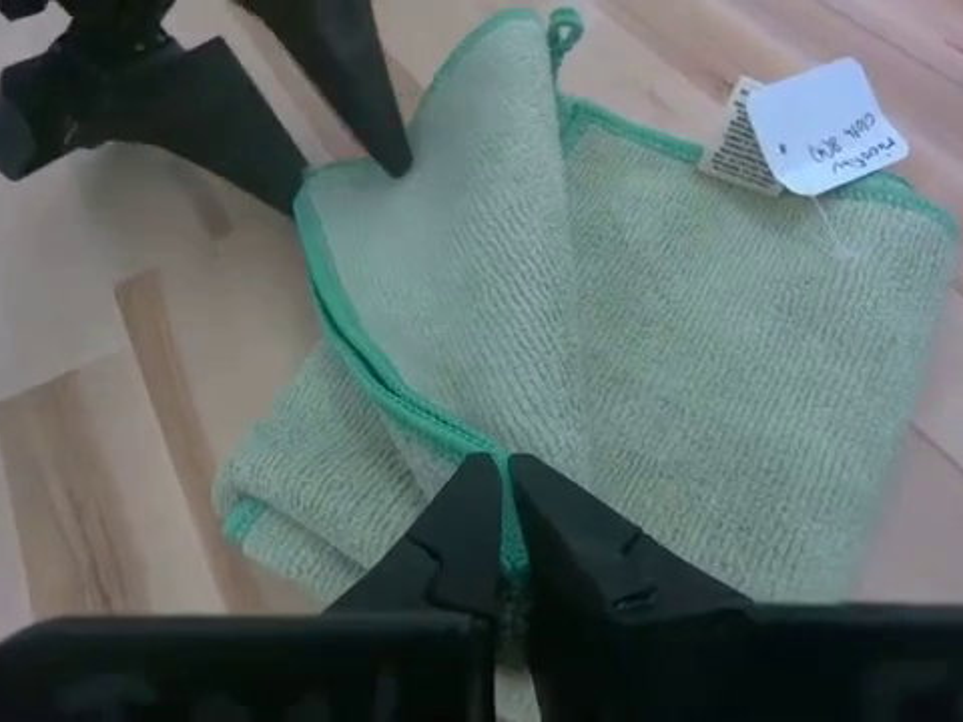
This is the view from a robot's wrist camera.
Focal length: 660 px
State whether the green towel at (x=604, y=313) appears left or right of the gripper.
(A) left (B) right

B

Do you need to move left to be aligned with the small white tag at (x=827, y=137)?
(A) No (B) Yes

A

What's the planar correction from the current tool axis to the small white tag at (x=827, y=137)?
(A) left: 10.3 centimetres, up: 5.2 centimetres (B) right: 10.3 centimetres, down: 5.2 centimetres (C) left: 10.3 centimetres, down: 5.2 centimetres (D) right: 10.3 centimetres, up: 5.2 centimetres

D

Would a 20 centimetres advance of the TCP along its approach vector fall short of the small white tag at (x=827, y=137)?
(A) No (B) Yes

A

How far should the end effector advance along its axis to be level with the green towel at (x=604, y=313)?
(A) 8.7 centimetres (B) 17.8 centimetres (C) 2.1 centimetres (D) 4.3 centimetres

A

